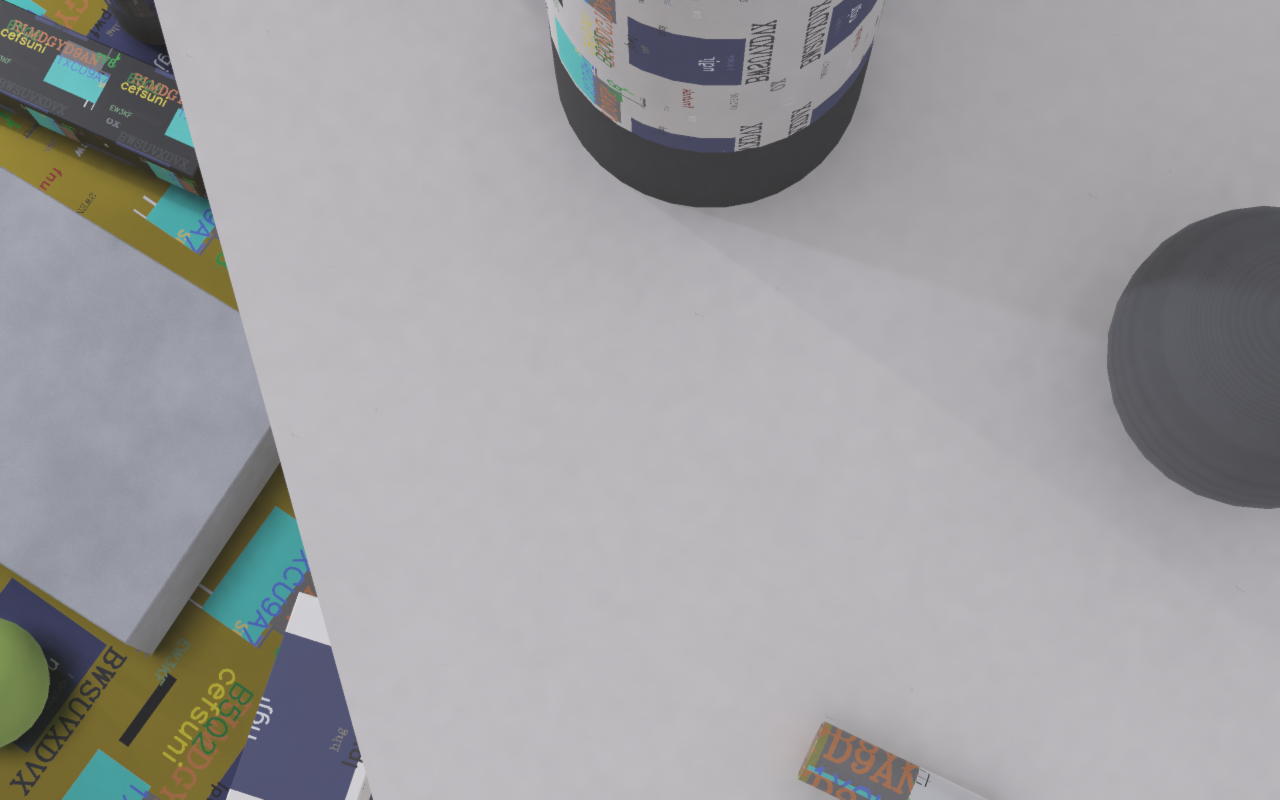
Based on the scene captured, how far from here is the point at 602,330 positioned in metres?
0.497

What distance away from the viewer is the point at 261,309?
498mm

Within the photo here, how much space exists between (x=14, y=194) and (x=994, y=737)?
0.775m

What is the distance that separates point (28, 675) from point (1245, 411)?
77.3 cm

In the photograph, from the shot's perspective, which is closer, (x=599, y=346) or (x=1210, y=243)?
(x=1210, y=243)

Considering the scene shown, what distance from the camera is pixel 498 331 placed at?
49.7 centimetres

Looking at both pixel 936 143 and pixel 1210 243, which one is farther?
pixel 936 143

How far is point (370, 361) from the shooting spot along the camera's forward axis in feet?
1.625

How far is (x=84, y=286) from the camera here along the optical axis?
1.091m

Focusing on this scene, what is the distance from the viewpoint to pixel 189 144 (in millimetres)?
1128

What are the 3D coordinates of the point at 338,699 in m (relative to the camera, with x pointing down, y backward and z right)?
(0.147, -1.019, -0.148)

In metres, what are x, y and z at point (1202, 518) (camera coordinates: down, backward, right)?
(0.028, -0.485, 0.131)

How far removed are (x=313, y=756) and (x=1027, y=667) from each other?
600 millimetres

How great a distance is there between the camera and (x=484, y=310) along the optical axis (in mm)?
498

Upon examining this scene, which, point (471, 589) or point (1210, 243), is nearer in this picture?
point (1210, 243)

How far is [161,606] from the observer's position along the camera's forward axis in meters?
1.071

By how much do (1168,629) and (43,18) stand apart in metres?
0.845

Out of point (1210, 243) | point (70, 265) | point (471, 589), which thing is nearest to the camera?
point (1210, 243)

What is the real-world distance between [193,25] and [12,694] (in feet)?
2.030

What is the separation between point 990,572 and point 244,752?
2.008 ft

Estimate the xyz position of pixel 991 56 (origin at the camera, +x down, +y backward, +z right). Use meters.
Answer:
(-0.085, -0.511, 0.086)

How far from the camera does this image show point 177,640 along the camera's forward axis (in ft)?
3.629

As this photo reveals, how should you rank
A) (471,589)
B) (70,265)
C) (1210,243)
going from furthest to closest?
(70,265) > (471,589) > (1210,243)
